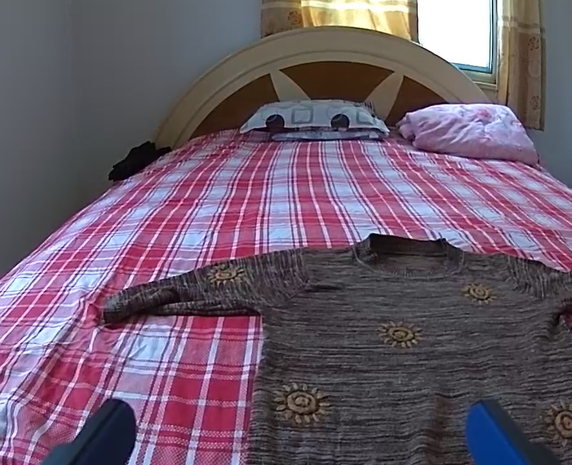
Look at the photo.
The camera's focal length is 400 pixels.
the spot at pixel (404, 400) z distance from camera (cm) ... 34.2
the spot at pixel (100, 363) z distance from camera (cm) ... 40.4
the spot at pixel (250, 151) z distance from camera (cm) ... 149.6
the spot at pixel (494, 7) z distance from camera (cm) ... 169.5
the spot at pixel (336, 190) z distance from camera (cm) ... 100.1
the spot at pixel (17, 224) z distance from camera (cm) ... 152.2
